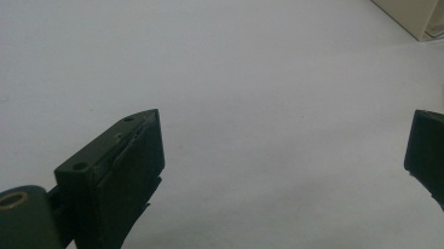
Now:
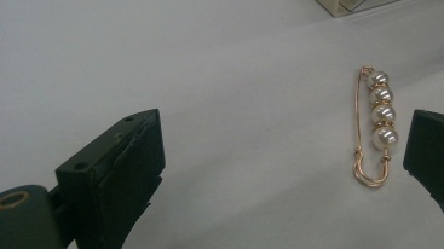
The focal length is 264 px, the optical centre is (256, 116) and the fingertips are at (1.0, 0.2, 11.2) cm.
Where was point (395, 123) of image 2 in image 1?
out of view
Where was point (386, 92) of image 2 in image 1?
out of view
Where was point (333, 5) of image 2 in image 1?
[419, 31]
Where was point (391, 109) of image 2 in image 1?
out of view
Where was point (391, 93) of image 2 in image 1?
out of view
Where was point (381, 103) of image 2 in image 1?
out of view
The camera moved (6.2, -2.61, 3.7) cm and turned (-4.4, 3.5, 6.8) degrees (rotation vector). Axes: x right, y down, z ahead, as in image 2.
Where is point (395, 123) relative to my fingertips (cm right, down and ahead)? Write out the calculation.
Same point in image 1: out of view, so can't triangulate
Depth ~ 14.1 cm
Right of the camera = (x - centre x) * depth / focal length = (395 - 256) * 14.1 / 264 = 7.4 cm
Down from the camera = (y - centre y) * depth / focal length = (123 - 116) * 14.1 / 264 = 0.4 cm
Offset = (right, down, depth) - fingertips = (7.4, 0.4, 14.1) - (1.0, 0.2, 11.2) = (6.4, 0.2, 2.9) cm
Between the fingers? no
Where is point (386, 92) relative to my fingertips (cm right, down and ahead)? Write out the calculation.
Same point in image 1: out of view, so can't triangulate
Depth ~ 14.3 cm
Right of the camera = (x - centre x) * depth / focal length = (386 - 256) * 14.3 / 264 = 7.0 cm
Down from the camera = (y - centre y) * depth / focal length = (92 - 116) * 14.3 / 264 = -1.3 cm
Offset = (right, down, depth) - fingertips = (7.0, -1.3, 14.3) - (1.0, 0.2, 11.2) = (6.0, -1.5, 3.1) cm
Between the fingers? no
